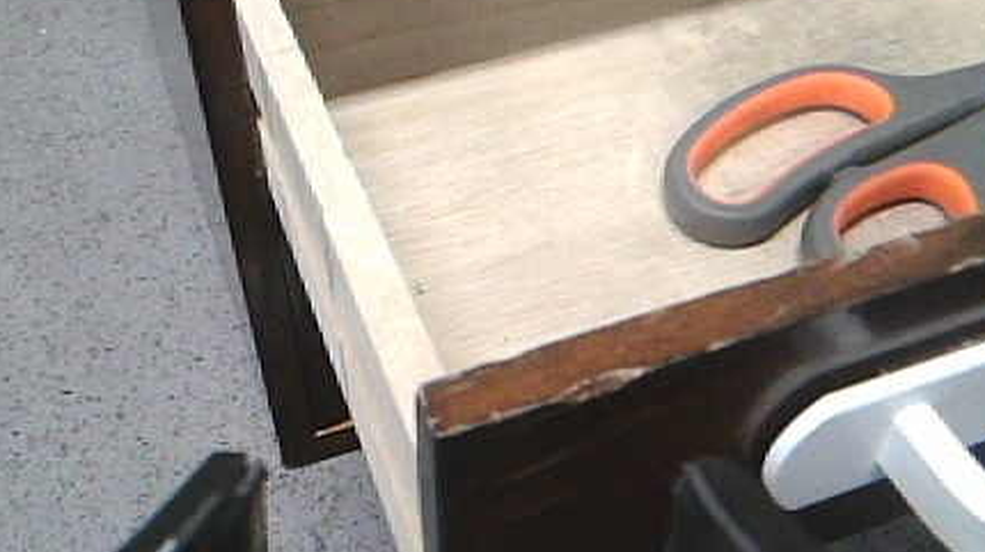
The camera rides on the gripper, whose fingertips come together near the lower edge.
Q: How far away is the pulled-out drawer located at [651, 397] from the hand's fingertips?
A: 5.1 centimetres
